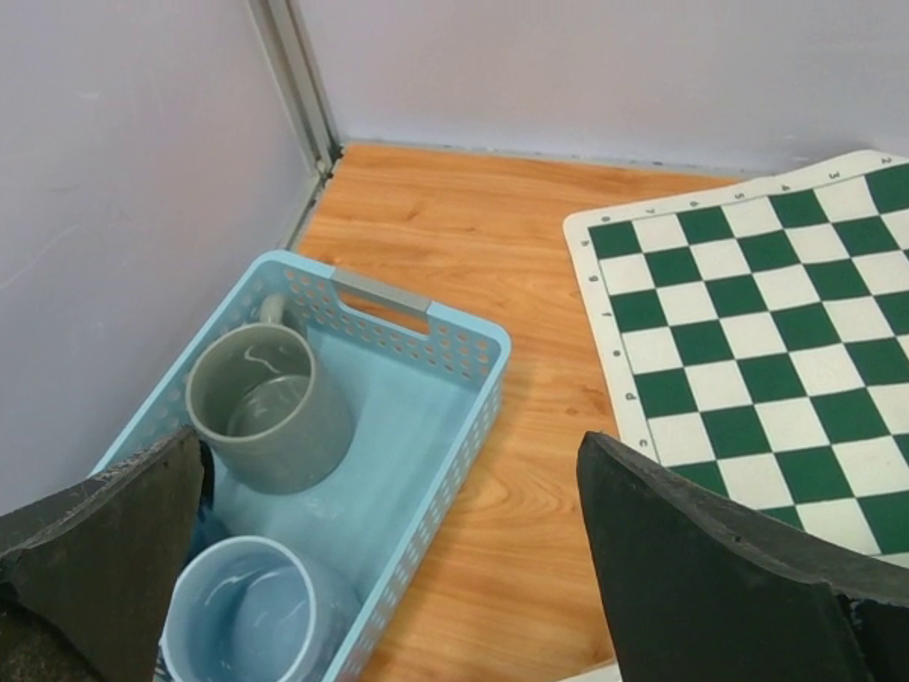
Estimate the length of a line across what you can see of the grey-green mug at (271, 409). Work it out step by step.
Physical size ~ 12.1 cm
Edge pixels: (224, 336), (317, 481)
Size in pixels = sqrt((317 - 224)**2 + (481 - 336)**2) = 172 px
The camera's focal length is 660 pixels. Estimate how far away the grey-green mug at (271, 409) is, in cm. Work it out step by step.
Distance from the camera = focal length * physical size / size in pixels = 660 * 12.1 / 172 = 46.4 cm
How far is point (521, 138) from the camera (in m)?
0.623
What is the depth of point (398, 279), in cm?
57.1
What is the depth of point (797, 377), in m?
0.458
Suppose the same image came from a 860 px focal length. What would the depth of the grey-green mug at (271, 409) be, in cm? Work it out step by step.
Distance from the camera = focal length * physical size / size in pixels = 860 * 12.1 / 172 = 60.5 cm
